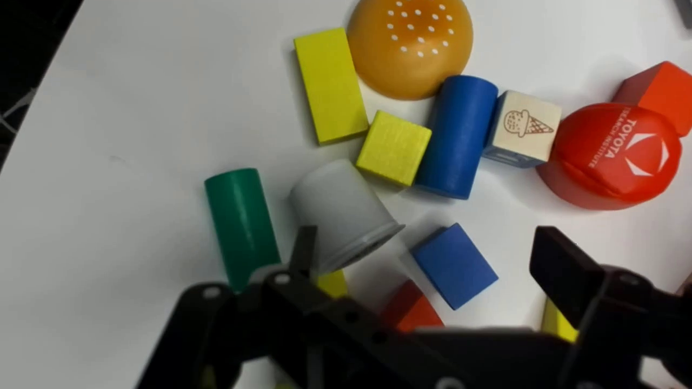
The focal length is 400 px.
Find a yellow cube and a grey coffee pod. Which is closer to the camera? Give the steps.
Yellow cube: at (394, 148), depth ~ 21.2 cm
Grey coffee pod: at (340, 207), depth ~ 18.5 cm
Depths: 18.5 < 21.2
Answer: grey coffee pod
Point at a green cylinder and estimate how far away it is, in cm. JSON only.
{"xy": [240, 224], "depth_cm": 19.8}
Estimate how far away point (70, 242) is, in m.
0.226
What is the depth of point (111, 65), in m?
0.229
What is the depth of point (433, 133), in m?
0.218
